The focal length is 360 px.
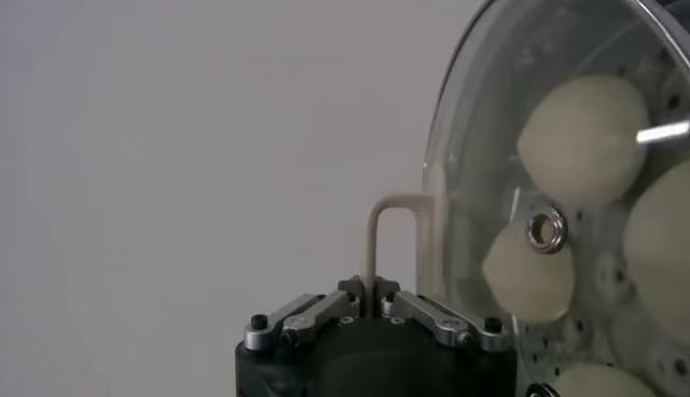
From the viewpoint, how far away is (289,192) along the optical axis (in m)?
0.473

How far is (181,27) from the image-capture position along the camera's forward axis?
1.592 ft

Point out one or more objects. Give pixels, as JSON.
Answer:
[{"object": "steamed baozi", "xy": [582, 140]}]

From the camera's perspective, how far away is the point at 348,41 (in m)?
0.492

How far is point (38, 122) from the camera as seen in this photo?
18.61 inches

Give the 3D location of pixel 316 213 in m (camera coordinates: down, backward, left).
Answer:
(0.011, -0.473, 0.038)

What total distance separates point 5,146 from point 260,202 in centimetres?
34.8

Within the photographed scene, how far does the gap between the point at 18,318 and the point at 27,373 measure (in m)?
0.068

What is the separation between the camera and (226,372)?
1.471 ft

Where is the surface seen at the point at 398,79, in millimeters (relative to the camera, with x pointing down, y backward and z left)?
(-172, -489, -73)

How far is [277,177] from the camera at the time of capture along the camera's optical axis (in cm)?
47.3

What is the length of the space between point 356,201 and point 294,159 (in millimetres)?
99

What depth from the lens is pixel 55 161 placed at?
1.535ft

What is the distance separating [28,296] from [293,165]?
0.374 metres

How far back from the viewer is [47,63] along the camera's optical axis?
1.571 feet
